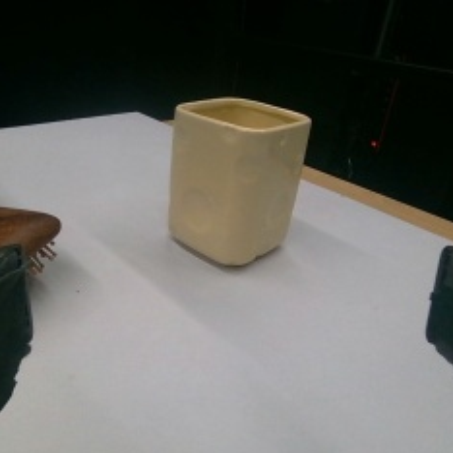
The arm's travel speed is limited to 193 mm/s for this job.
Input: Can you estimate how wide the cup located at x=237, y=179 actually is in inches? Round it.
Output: 4
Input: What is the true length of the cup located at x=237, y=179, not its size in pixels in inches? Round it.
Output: 5
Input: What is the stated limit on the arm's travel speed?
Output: 193 mm/s
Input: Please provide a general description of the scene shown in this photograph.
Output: A pale yellow, squarish container with rounded edges and shallow round dimples stands on a white tabletop. Part of a brush is visible at the left, and dark gripper parts appear at both sides of the frame. The background is dark, with a small red light visible at the right.
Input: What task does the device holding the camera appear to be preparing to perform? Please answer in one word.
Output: Grasping
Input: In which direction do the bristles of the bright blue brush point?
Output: The brush is brown rather than bright blue, and its bristles point downward.
